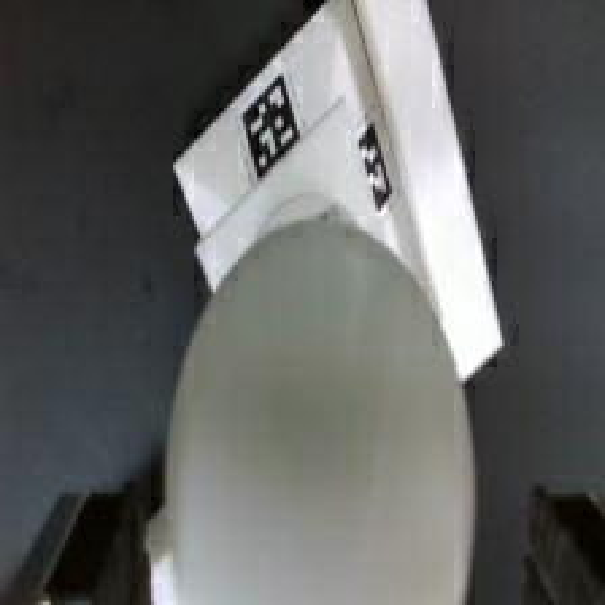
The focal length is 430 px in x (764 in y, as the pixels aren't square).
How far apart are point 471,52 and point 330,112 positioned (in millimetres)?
91

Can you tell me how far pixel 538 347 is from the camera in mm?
219

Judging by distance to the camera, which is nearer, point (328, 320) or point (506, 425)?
point (328, 320)

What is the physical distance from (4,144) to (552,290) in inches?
10.32

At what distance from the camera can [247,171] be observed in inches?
7.00

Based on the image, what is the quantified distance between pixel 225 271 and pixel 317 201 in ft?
0.110

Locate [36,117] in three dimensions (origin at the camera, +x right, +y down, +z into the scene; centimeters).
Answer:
(-12.0, -4.5, 19.0)

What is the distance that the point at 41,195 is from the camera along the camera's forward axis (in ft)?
0.646

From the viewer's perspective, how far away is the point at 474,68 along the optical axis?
7.53 inches

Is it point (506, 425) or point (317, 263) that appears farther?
point (506, 425)

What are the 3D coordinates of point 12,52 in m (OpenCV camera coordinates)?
(-0.128, -0.060, 0.185)

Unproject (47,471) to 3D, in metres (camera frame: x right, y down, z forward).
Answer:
(-0.137, 0.051, 0.225)

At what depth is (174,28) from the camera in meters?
0.184

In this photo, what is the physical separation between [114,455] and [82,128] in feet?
0.311

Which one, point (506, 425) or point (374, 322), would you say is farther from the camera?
point (506, 425)

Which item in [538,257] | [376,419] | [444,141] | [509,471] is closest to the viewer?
[376,419]

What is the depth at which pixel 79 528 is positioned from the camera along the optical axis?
0.241 feet

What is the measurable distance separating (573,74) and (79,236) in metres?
0.231

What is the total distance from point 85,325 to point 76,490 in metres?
0.055

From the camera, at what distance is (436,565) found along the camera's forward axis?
0.075 meters

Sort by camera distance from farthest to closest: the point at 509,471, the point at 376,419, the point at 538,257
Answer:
the point at 509,471 > the point at 538,257 > the point at 376,419

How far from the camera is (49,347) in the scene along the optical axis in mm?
212

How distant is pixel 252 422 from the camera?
78 mm
